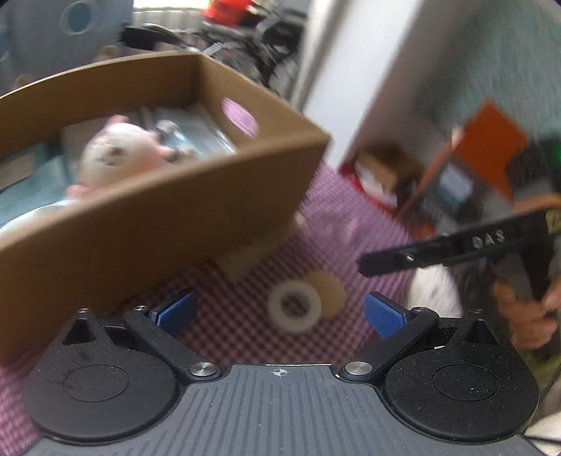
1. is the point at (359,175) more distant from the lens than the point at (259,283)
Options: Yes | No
Yes
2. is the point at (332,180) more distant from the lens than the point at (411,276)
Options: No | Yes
Yes
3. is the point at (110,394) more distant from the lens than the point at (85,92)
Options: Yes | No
No
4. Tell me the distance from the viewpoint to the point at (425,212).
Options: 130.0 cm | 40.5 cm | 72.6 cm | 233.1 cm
72.6 cm
